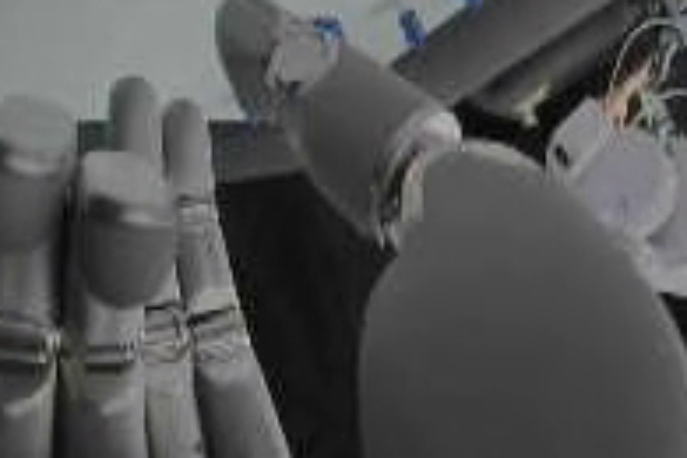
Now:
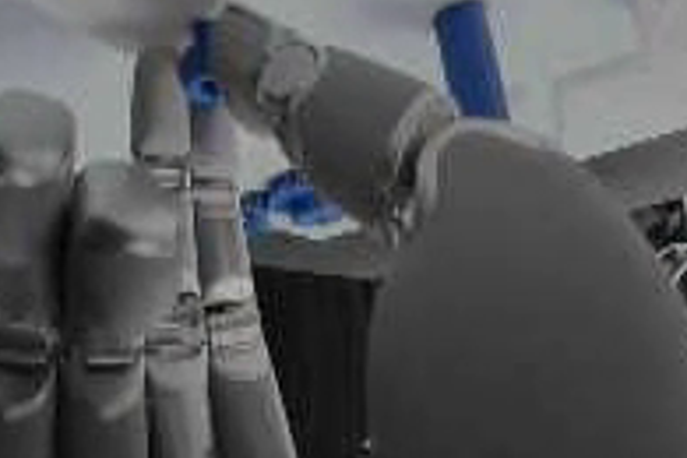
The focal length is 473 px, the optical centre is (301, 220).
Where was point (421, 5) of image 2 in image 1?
out of view
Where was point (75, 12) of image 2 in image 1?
out of view
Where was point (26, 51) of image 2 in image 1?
out of view
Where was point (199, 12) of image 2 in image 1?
out of view
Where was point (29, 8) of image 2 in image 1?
out of view
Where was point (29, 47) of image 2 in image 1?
out of view
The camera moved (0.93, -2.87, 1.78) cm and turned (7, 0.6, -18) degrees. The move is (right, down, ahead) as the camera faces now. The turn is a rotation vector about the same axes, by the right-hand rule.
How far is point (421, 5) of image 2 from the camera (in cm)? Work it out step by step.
In image 1: out of view, so can't triangulate
Estimated depth ≈ 13.4 cm
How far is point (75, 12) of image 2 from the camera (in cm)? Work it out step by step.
In image 1: out of view, so can't triangulate
Estimated depth ≈ 10.5 cm
